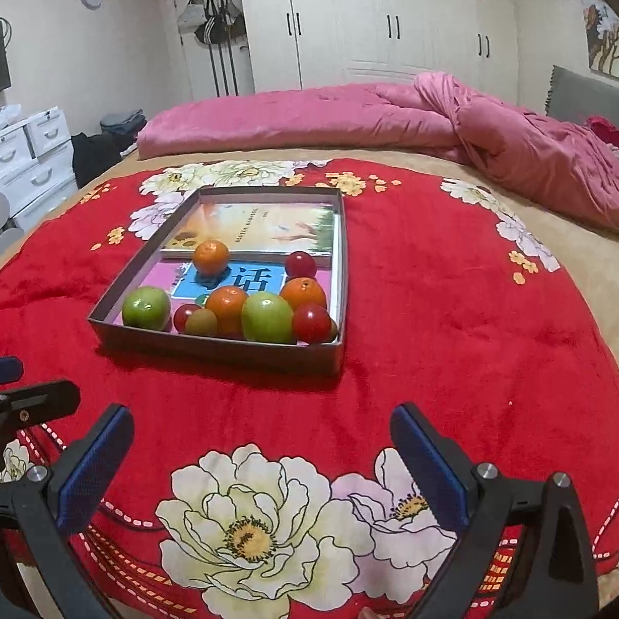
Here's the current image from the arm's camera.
1. Would you mind estimating how wide the small red tomato at (311, 320) is?
27 mm
2. Do you know how wide the green apple at (266, 313) is?
38 mm
3. Say which is more distant from the camera: the grey shallow box at (324, 358) or the red flowered blanket at (260, 494).
The grey shallow box
4. For this image, determine the depth of the small red tomato at (311, 320).
213 mm
